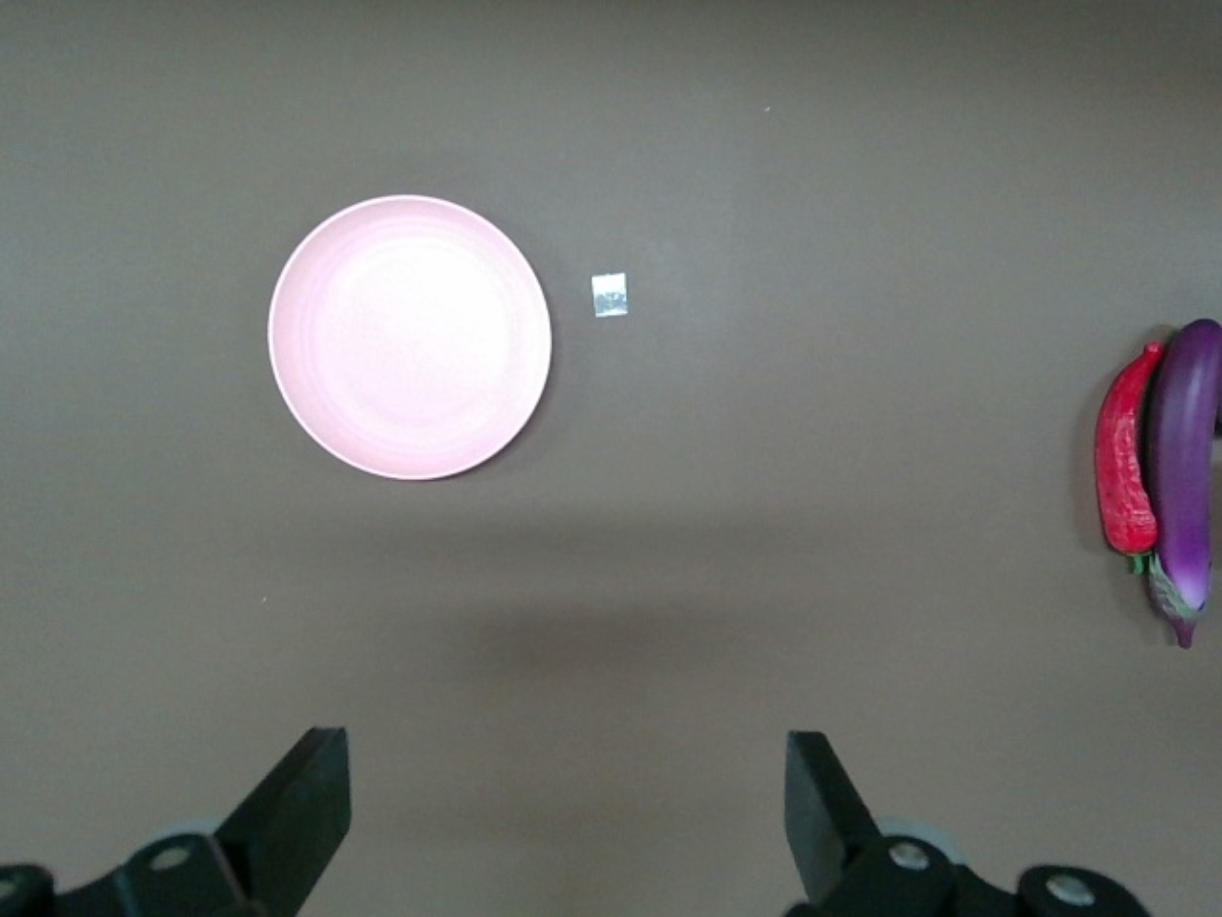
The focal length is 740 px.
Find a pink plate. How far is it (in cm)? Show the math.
Pixel: (409, 329)
Endpoints: (410, 197), (410, 478)
Size in pixels = 478 − 197 = 281 px
Physical size ≈ 19.7 cm
Distance from the camera = focal length × physical size ÷ size in pixels = 740 × 19.7 ÷ 281 = 51.9 cm
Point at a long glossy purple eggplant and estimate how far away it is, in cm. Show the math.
Pixel: (1186, 392)
Endpoints: (1172, 622), (1190, 323)
Size in pixels = √((1190 − 1172)² + (622 − 323)²) = 300 px
Physical size ≈ 22.6 cm
Distance from the camera = focal length × physical size ÷ size in pixels = 740 × 22.6 ÷ 300 = 55.7 cm
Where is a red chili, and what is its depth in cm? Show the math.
Pixel: (1131, 526)
Endpoints: (1123, 552), (1131, 363)
Size in pixels = √((1131 − 1123)² + (552 − 363)²) = 189 px
Physical size ≈ 14.3 cm
Distance from the camera = focal length × physical size ÷ size in pixels = 740 × 14.3 ÷ 189 = 56.0 cm
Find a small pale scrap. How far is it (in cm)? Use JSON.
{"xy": [608, 287], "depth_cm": 54.3}
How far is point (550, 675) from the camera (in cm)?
57.4
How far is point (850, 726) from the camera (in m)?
0.59
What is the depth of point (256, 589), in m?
0.56
